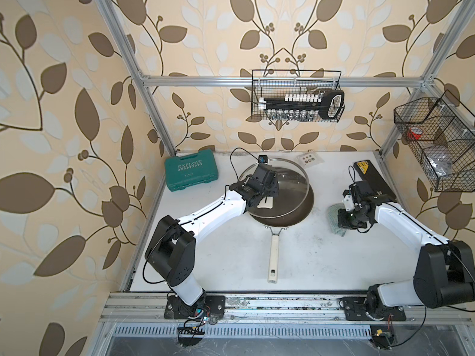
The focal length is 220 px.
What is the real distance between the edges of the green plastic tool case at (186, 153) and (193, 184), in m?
0.193
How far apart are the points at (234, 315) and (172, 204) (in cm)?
56.3
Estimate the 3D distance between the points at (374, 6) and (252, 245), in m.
0.968
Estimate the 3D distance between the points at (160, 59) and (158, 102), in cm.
20.5
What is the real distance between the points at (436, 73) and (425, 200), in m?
0.520
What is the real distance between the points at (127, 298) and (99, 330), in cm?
10.6
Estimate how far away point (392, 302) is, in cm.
60.0
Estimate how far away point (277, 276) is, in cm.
71.2
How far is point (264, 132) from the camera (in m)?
1.159
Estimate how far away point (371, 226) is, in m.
0.743
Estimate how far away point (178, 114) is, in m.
1.086
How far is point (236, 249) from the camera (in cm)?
89.2
